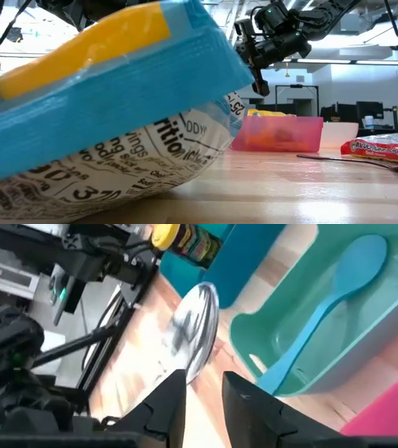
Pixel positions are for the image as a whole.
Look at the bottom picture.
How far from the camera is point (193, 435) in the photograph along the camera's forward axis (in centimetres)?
34.7

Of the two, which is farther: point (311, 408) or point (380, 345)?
point (311, 408)

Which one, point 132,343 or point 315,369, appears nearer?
point 315,369

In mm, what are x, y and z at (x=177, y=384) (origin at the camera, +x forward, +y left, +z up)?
(89, 8, -17)

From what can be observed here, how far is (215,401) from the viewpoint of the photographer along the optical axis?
33.3cm

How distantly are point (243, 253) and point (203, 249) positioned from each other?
57mm

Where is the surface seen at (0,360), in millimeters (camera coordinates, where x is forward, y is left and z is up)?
(262, 212, -26)

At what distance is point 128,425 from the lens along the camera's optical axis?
60 millimetres

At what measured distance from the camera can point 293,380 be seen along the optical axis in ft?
0.801

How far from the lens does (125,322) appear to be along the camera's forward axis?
23.50 inches

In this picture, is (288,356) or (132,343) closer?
(288,356)

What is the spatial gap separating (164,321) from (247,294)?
7.55 inches

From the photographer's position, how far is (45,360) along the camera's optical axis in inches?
22.17

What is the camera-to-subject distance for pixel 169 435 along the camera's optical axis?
0.060 m

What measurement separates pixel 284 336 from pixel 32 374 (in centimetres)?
27.9

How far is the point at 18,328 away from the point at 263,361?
0.266 metres

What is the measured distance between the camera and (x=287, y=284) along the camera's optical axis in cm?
25.5
